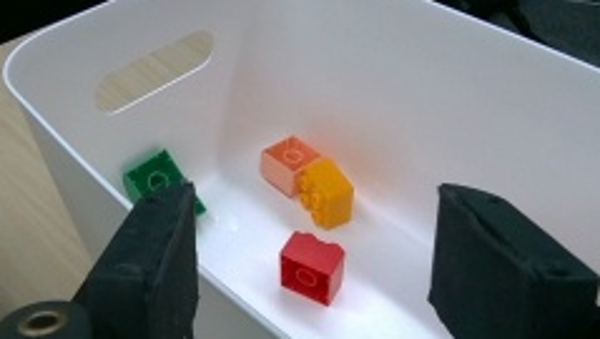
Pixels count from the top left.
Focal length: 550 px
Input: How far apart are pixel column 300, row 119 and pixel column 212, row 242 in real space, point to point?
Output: Approximately 10.2 cm.
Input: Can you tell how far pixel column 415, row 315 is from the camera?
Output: Approximately 31.1 cm.
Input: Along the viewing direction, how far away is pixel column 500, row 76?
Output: Approximately 26.7 cm.
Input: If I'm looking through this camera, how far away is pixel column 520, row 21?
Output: Approximately 179.7 cm.
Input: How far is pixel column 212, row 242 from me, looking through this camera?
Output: Approximately 34.5 cm.
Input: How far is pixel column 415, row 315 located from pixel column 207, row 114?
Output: Approximately 17.9 cm.
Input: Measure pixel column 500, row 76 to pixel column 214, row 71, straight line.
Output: Approximately 16.9 cm.
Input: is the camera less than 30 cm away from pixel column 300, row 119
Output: No.
